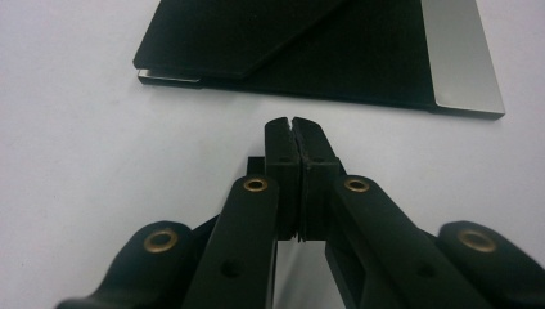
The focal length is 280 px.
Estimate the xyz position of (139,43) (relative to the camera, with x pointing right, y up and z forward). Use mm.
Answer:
(-68, 57, 141)

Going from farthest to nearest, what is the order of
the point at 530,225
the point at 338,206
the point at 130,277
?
the point at 530,225, the point at 338,206, the point at 130,277

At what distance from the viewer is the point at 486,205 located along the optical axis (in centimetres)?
10.4

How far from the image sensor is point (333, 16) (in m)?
0.147

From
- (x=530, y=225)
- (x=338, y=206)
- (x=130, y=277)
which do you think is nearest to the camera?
(x=130, y=277)

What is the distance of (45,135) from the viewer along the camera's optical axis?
0.386 feet

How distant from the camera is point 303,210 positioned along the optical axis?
0.083 meters

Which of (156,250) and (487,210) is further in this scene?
(487,210)

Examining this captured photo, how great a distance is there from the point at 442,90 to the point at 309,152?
85 mm

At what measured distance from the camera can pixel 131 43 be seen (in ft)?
0.462

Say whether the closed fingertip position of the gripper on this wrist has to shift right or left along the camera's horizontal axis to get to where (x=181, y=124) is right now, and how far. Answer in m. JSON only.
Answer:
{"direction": "left", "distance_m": 0.044}

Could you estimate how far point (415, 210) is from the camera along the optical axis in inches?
4.08

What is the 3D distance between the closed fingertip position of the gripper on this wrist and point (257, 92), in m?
0.033

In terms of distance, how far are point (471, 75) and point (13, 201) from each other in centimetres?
20.2

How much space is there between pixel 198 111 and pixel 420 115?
0.098m

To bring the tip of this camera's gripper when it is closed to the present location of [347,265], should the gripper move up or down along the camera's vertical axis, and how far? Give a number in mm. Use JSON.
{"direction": "down", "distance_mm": 33}

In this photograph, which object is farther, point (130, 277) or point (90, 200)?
point (90, 200)

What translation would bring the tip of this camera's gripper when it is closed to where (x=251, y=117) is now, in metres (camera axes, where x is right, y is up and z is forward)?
(-0.014, 0.011, 0.014)

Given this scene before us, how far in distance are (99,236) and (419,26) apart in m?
0.175

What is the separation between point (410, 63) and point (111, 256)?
15.0 centimetres

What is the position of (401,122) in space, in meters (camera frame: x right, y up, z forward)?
(0.056, 0.014, 0.120)

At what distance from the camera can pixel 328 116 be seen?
0.122m

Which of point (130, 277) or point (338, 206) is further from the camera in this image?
point (338, 206)

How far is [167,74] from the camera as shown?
0.129 m

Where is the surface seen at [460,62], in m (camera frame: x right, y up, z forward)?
(0.092, 0.045, 0.135)

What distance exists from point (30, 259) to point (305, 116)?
0.376 ft

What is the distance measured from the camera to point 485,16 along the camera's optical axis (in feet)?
0.489
